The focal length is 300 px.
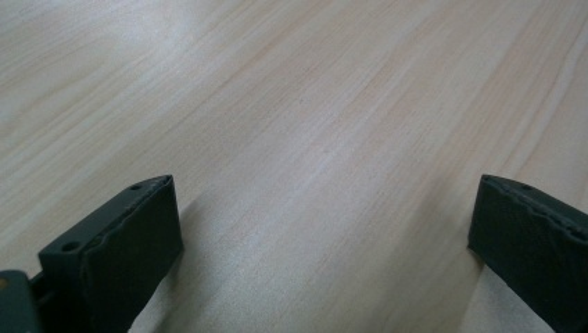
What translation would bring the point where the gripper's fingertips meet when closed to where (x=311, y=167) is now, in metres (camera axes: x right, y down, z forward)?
(-0.003, -0.007, 0.001)

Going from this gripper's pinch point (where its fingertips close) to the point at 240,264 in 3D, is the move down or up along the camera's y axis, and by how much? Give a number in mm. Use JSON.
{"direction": "down", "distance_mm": 25}

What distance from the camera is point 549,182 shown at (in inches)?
4.26

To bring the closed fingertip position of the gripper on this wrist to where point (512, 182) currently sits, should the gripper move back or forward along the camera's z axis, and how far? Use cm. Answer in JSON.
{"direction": "back", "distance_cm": 3.6}

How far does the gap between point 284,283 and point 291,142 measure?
5.3cm

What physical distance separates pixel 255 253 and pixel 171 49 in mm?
105

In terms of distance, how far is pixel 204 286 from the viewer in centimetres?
9.6

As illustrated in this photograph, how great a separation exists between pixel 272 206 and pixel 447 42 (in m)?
0.112

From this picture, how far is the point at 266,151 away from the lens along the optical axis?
0.386 ft

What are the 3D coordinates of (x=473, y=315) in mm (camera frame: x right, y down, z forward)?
(54, 45, 90)

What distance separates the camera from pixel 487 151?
114mm

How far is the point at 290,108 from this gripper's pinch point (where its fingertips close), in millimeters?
36

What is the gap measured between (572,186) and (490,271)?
0.152ft

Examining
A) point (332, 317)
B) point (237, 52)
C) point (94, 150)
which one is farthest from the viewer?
point (237, 52)

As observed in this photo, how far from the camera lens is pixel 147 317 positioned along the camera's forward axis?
92mm

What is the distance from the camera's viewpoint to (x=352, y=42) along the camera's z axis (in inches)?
5.58

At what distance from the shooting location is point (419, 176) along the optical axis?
111mm

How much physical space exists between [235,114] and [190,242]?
0.054m

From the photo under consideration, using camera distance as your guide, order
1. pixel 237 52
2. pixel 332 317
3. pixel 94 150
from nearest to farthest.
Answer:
1. pixel 332 317
2. pixel 94 150
3. pixel 237 52

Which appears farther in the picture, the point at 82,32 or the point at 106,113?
the point at 82,32

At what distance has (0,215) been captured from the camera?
107 mm

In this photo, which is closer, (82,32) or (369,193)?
(369,193)

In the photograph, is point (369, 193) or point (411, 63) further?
point (411, 63)

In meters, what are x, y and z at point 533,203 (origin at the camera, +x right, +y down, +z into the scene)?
(0.053, 0.008, 0.066)

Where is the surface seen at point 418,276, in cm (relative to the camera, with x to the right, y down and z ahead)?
(4.0, 3.5, 9.6)

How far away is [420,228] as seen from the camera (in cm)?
10.3
